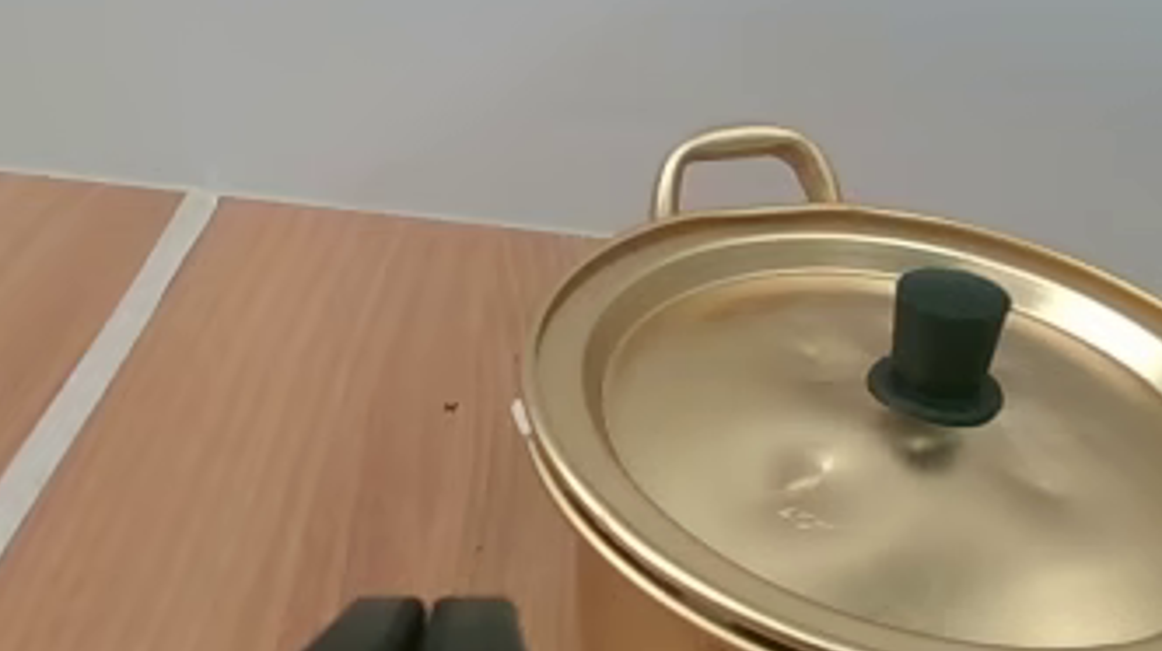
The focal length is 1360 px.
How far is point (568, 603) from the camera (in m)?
0.330
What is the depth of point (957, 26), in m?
0.446
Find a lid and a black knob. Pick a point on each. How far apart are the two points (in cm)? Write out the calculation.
Lid: pixel (915, 446), depth ≈ 26.7 cm
Black knob: pixel (929, 376), depth ≈ 27.4 cm
Offset in the image plane ≈ 1.4 cm
Depth offset = 27.4 − 26.7 = 0.7 cm
Total distance = √(offset in the image plane² + depth offset²) = √(1.4² + 0.7²) = 1.6 cm
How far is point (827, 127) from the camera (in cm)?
46.8
